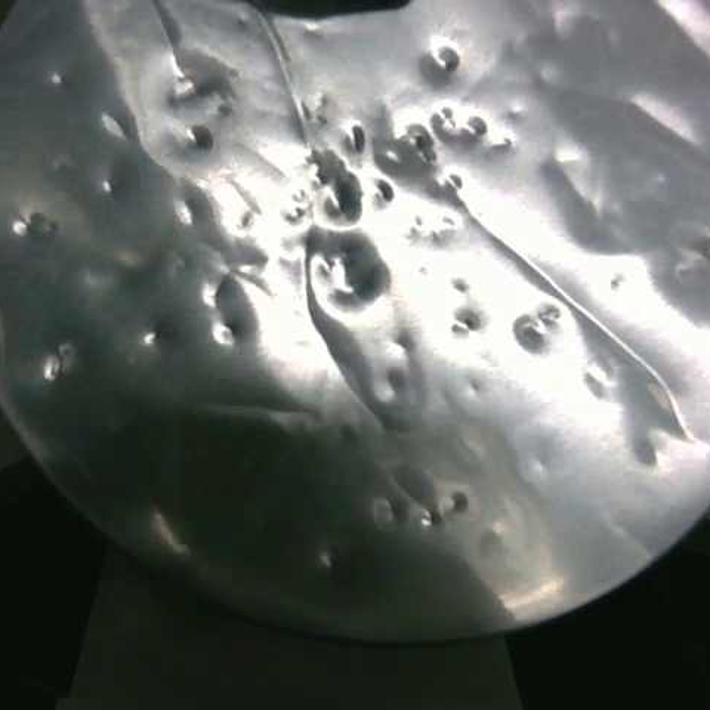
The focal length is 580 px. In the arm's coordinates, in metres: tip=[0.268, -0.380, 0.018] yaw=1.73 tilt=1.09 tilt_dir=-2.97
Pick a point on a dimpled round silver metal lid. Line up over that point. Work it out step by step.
Dimpled round silver metal lid: at (360, 309)
Spot straight below the gripper: (290, 430)
Offset right in the picture ≈ 0.012 m
Offset up in the picture ≈ 0.002 m
Picture right, in the arm's axes = (cos(yaw), sin(yaw)) = (cos(1.73), sin(1.73)) = (-0.159, 0.987)
Picture up, in the arm's axes = (-sin(yaw), cos(yaw)) = (-0.987, -0.159)
Move = offset right × picture right + offset up × picture up = 0.012 × (-0.159, 0.987) + 0.002 × (-0.987, -0.159) = (-0.004, 0.012) m
New position = tip + move = (0.268, -0.380) + (-0.004, 0.012) = (0.264, -0.368) m
Length of the move = √((-0.004)² + 0.012²) = 0.013 m
Already lined up (within 0.02 m)? 0.013 < 0.02, so yes
